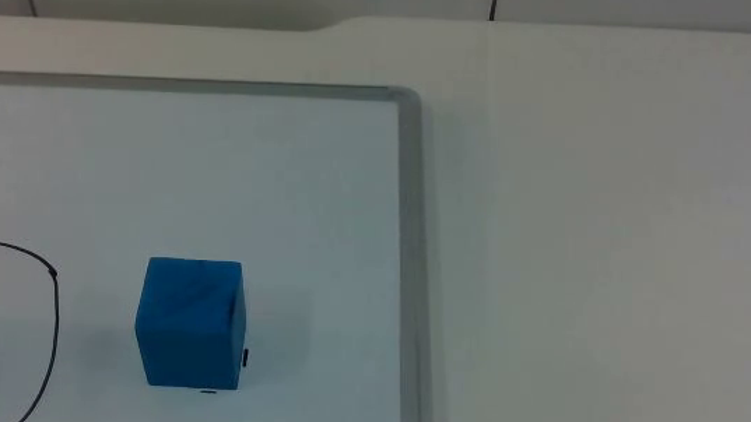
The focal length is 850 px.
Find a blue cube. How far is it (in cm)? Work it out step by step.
Pixel: (189, 319)
Edge pixels: (186, 386), (195, 260)
Size in the image = sqrt((195 - 186)**2 + (386 - 260)**2) = 126 px
Real size ~ 6.7 cm
Depth = focal length * real size / size in the image = 850 * 6.7 / 126 = 45.2 cm
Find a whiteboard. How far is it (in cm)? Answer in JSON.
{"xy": [102, 178], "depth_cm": 57.4}
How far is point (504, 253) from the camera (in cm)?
53.3
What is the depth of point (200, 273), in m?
0.447
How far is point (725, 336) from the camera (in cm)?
49.3
